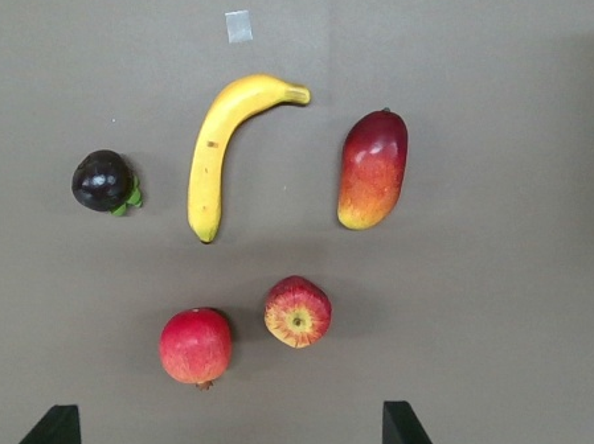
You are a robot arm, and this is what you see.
(1) Picture-wise, does getting the apple to the banana require moving it down or up?
Solution: up
(2) Which is it in the photo: is the apple to the left or to the right of the banana?
Solution: right
(3) is a 0.035 metres opening between the fingers too small for the apple?
Solution: yes
